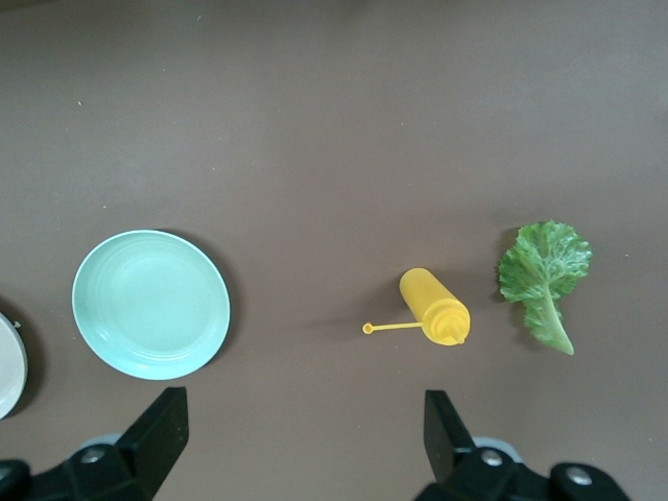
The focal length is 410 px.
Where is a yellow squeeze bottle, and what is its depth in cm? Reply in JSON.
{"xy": [442, 315], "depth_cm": 38.6}
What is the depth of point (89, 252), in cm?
51.9
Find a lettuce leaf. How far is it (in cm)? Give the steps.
Position in the image: (541, 268)
Edge pixels: (532, 332), (552, 220)
Size in the image = sqrt((552 - 532)**2 + (332 - 220)**2) = 114 px
True size ~ 14.7 cm
Depth = focal length * true size / size in the image = 410 * 14.7 / 114 = 52.9 cm
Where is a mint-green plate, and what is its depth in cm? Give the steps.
Position in the image: (149, 296)
Edge pixels: (80, 269), (222, 340)
Size in the image = sqrt((222 - 80)**2 + (340 - 269)**2) = 159 px
True size ~ 19.8 cm
Depth = focal length * true size / size in the image = 410 * 19.8 / 159 = 51.1 cm
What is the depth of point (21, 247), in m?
0.52
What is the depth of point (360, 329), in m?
0.54
